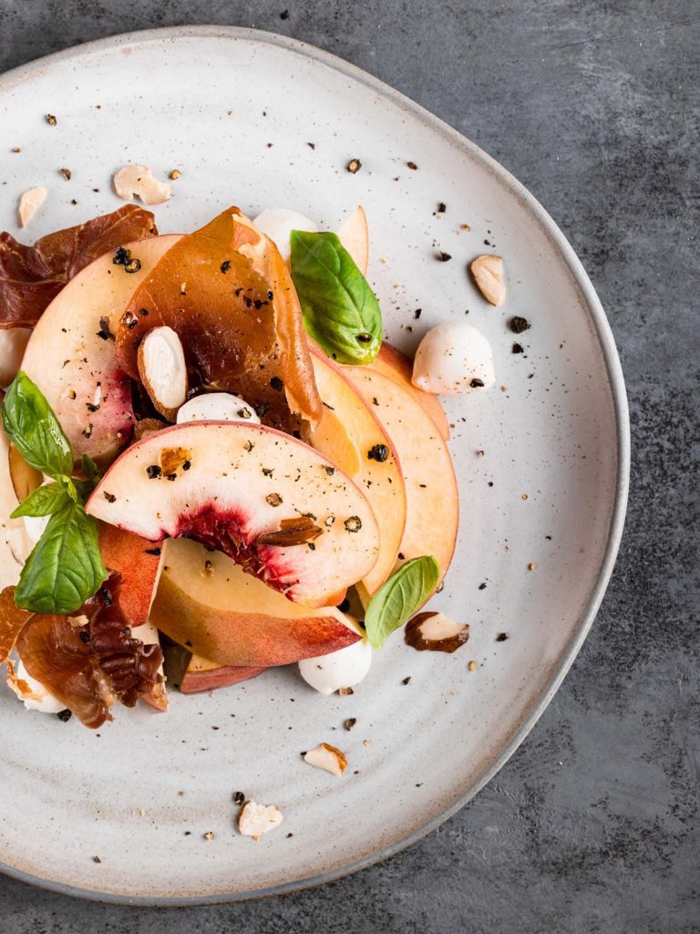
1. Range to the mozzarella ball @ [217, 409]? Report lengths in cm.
28.3
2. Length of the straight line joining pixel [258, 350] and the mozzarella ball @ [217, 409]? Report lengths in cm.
1.8
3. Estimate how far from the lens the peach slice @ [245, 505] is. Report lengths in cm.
27.6
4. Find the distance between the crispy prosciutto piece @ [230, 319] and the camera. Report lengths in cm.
28.8
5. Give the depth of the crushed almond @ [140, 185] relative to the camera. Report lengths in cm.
32.7
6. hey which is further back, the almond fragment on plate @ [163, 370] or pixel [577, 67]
pixel [577, 67]
